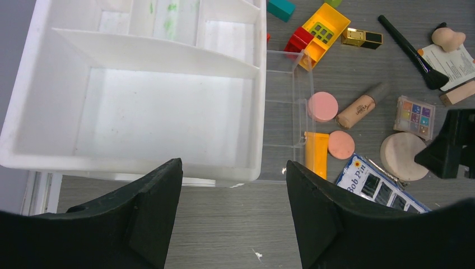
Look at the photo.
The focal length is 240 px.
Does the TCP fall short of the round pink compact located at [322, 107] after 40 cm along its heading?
no
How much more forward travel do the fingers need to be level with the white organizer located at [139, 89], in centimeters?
It's 9.1 cm.
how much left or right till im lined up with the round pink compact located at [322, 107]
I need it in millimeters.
157 mm right.
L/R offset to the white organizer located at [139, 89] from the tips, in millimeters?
Estimate: 87 mm left.
